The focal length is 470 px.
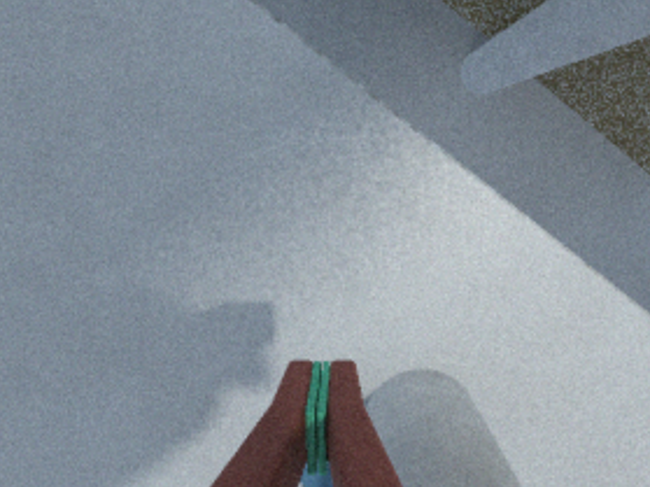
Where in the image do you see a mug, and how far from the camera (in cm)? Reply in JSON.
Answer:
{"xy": [471, 481], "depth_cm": 18.4}

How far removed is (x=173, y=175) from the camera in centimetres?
25.5

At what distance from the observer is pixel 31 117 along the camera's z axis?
0.250 m

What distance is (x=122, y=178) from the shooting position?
25.5 cm

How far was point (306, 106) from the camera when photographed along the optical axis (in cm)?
24.6

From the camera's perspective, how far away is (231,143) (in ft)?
0.823

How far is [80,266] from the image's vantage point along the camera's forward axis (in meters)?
0.266

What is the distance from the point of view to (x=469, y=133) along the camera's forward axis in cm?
97.8
